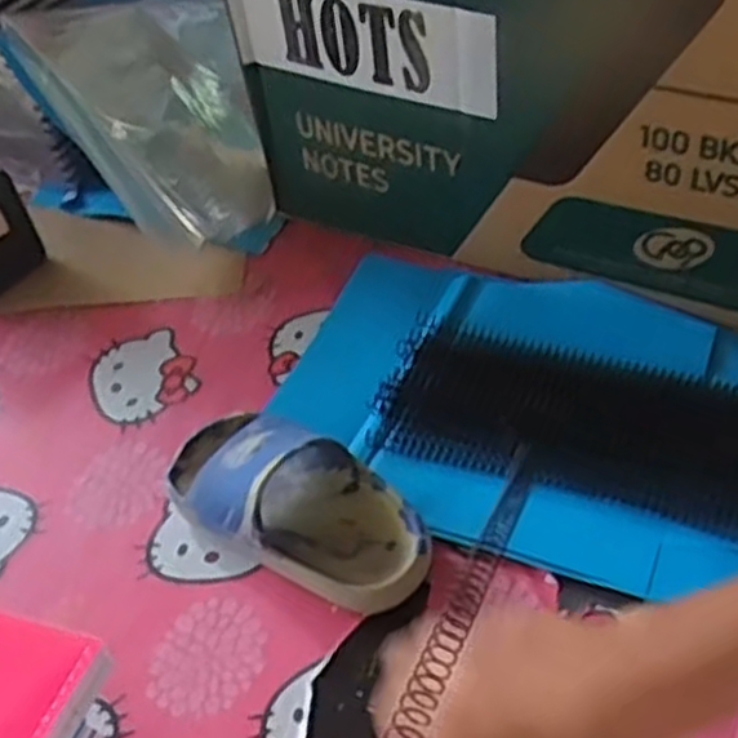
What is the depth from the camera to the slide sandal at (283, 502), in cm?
56.7
